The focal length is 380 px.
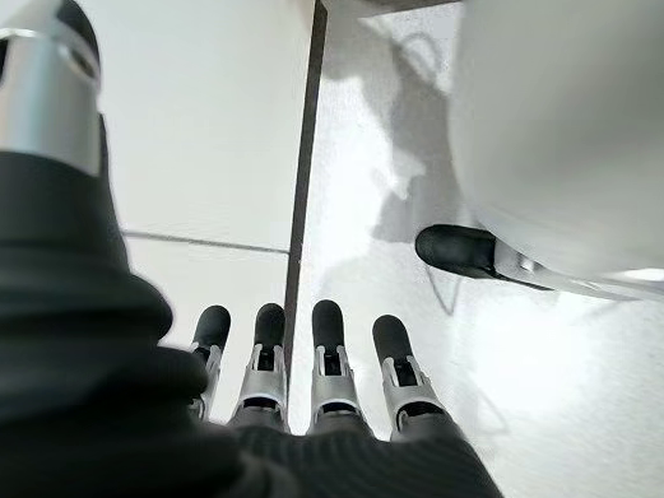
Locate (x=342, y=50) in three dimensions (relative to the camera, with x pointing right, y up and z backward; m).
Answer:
(0.014, 0.317, -0.624)

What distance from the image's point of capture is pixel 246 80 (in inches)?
17.10

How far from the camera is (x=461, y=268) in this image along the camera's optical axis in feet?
1.749

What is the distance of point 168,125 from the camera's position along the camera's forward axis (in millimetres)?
334

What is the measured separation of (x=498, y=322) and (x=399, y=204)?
212 millimetres

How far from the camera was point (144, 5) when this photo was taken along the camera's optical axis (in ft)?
0.984

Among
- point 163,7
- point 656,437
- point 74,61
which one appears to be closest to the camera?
point 74,61

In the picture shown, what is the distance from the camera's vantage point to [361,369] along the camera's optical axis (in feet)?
1.895

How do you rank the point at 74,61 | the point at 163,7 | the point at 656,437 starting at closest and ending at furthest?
the point at 74,61, the point at 163,7, the point at 656,437

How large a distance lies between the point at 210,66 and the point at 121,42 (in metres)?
0.106

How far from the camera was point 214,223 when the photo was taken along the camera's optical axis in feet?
1.316

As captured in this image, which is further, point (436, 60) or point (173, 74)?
point (436, 60)

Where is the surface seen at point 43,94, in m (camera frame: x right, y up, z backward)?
(-0.052, 0.028, -0.062)

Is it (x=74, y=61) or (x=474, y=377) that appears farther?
(x=474, y=377)

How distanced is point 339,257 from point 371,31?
35.6 cm

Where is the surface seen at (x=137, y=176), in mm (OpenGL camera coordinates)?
(-166, 62, -305)

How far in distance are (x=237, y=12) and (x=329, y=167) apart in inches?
10.29

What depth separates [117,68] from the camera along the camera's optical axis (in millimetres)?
282

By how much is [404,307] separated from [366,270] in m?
0.078

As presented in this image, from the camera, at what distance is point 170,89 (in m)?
0.332

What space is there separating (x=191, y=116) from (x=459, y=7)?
1.443 feet

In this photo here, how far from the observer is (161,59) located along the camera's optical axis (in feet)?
1.050

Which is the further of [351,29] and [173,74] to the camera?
[351,29]
